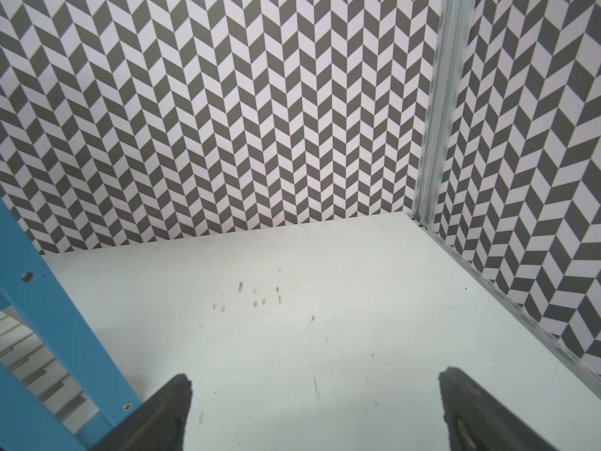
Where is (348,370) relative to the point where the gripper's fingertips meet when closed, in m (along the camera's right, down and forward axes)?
(0.042, 0.075, 0.145)

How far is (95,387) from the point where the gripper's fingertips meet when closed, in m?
0.153

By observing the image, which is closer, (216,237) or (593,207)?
(593,207)

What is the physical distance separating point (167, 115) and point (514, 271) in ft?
1.786

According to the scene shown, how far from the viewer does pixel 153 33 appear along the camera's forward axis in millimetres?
354

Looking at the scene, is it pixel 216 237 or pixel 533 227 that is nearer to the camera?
pixel 533 227

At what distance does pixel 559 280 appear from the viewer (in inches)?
11.29

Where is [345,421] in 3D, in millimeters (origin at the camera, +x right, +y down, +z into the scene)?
(36, 148, 199)

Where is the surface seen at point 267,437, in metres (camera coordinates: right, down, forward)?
(-0.026, 0.155, 0.191)

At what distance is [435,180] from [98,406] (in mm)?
536

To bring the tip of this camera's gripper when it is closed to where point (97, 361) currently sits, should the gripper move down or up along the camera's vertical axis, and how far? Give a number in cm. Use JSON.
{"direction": "down", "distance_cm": 2.7}

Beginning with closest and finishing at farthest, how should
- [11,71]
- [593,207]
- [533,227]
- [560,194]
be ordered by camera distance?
[593,207], [560,194], [533,227], [11,71]

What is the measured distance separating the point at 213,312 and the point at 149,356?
0.252ft

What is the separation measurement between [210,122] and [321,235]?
25.6 centimetres

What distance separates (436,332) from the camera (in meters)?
0.271

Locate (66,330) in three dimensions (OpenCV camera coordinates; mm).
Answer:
(-135, 56, 141)

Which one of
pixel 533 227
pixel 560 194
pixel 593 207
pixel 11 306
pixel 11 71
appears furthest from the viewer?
pixel 11 71

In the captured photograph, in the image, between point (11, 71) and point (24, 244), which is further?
point (11, 71)

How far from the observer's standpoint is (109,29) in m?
0.345

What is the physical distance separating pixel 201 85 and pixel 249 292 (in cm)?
30.0

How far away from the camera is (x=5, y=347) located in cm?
15.3

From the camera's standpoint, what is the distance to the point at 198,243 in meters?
0.446

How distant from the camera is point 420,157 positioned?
0.488 meters

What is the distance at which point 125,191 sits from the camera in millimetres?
435

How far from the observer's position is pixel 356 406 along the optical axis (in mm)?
209

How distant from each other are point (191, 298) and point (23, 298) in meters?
0.213

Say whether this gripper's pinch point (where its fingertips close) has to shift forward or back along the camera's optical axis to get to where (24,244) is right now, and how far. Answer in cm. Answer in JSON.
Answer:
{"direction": "forward", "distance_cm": 3.6}
